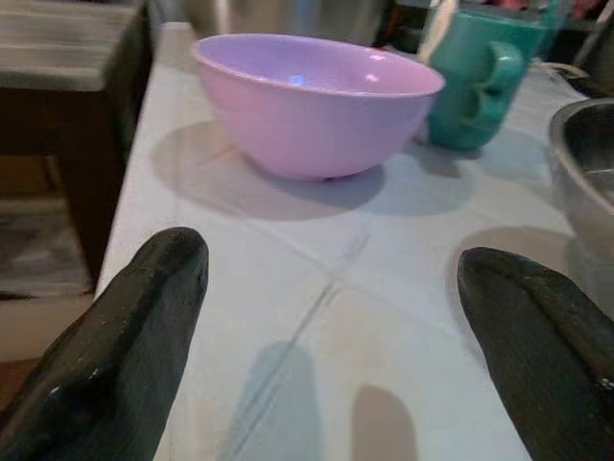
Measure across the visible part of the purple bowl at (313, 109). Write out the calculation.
Actual span ~ 11.5 cm
Edge pixels: (206, 94), (420, 124)
Span in the image = sqrt((420 - 206)**2 + (124 - 94)**2) = 216 px
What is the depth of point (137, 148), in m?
0.25
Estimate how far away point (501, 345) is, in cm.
8.2
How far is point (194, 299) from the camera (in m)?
0.09
